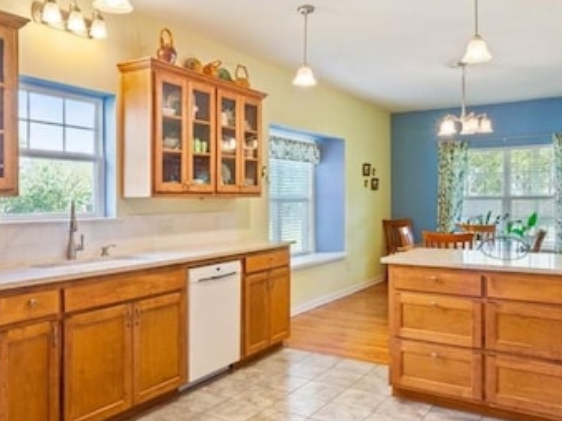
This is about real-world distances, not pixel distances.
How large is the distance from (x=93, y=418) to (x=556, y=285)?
8.38ft

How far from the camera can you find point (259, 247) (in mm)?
4026

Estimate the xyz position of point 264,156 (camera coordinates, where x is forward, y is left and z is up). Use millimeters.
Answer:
(4827, 159, 512)

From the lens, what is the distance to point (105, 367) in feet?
9.05

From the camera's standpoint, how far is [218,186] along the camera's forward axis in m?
3.96

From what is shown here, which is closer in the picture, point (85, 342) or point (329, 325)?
point (85, 342)

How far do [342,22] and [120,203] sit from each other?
2.10 m

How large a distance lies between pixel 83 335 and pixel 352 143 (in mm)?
4693

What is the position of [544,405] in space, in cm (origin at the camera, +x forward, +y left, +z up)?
(282, -143, -105)

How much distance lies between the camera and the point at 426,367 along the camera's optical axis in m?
3.17

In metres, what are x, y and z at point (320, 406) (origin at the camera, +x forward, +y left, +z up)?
(3.16, -0.24, -1.19)

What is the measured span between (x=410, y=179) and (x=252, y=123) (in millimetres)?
3998

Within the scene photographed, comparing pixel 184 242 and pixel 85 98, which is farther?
pixel 184 242

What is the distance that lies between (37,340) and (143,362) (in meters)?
0.71

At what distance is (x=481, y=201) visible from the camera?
23.6 feet

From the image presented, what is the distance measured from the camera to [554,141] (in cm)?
658

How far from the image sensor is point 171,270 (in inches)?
125

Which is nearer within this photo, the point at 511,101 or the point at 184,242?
the point at 184,242

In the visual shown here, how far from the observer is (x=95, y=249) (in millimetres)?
3325

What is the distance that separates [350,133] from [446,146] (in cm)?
162

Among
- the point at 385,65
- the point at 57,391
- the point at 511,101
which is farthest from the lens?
the point at 511,101

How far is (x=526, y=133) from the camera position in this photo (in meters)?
6.83

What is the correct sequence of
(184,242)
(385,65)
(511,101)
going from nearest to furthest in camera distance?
1. (184,242)
2. (385,65)
3. (511,101)
